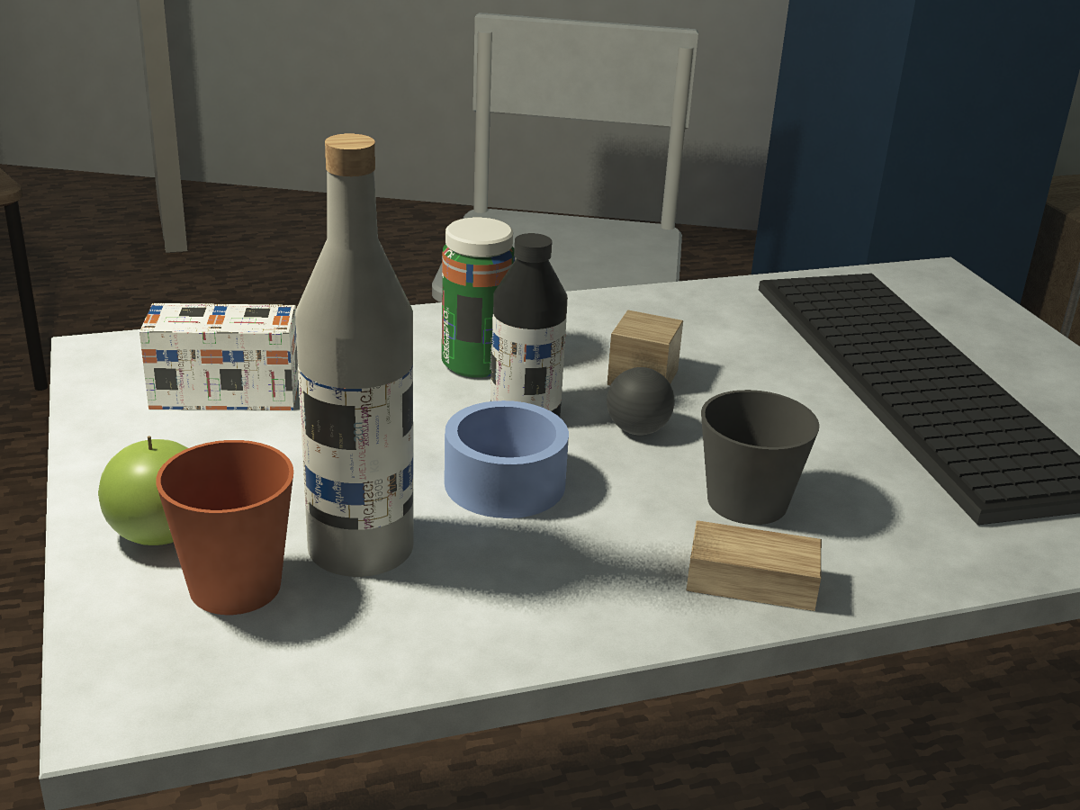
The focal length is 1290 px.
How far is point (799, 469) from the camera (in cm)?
95.9
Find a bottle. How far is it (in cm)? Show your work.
Position in the image: (529, 328)
Edge pixels: (524, 401), (534, 233)
Size in pixels = sqrt((534 - 524)**2 + (401 - 233)**2) = 168 px
Real size ~ 13.9 cm
Depth = focal length * real size / size in pixels = 1290 * 13.9 / 168 = 106.7 cm
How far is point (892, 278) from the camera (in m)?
1.400
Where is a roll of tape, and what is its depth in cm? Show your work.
Position in the image: (505, 476)
Edge pixels: (445, 459), (566, 459)
Size in pixels = 566 - 445 = 121 px
Real size ~ 9.2 cm
Depth = focal length * real size / size in pixels = 1290 * 9.2 / 121 = 98.1 cm
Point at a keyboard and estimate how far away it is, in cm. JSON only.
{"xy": [933, 399], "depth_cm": 113.0}
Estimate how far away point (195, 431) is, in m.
1.057
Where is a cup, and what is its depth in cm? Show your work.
Position in the image: (754, 470)
Edge pixels: (705, 457), (807, 457)
Size in pixels = 807 - 705 = 102 px
Real size ~ 7.5 cm
Depth = focal length * real size / size in pixels = 1290 * 7.5 / 102 = 94.9 cm
